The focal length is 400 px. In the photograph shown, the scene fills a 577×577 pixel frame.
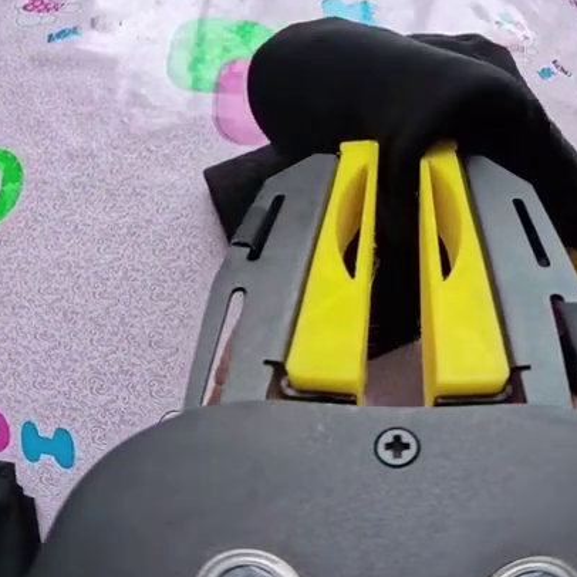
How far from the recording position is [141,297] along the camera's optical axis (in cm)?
38.7

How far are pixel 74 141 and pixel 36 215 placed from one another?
9.6 centimetres

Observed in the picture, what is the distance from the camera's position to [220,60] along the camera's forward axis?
1.521ft

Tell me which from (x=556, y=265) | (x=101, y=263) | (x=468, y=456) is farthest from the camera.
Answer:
(x=101, y=263)

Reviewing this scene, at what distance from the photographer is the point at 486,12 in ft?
1.838

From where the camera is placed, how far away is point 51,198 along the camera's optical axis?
0.396 meters

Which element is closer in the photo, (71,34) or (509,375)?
(509,375)

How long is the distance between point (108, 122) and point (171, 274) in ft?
0.650

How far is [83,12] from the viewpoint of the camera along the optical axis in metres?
0.461

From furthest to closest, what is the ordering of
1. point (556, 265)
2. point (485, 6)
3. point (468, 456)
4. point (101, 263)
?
point (485, 6)
point (101, 263)
point (556, 265)
point (468, 456)

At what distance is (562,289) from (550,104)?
2.120ft

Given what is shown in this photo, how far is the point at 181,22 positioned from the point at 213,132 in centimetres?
20.4

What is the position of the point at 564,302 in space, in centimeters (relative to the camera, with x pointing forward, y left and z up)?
(6.9, -5.4, -0.6)

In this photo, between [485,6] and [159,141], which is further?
[485,6]

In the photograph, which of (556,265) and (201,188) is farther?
(201,188)

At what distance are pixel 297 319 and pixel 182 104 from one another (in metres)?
0.440

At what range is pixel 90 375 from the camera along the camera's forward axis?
0.364m

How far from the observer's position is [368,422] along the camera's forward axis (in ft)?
0.197

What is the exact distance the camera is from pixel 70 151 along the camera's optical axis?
41.1 cm

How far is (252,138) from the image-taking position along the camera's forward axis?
439mm

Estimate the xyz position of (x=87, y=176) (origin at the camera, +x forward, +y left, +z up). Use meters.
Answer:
(0.407, 0.224, 0.104)

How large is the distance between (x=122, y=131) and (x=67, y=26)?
222 mm

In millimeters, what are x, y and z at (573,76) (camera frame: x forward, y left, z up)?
(542, -536, 371)
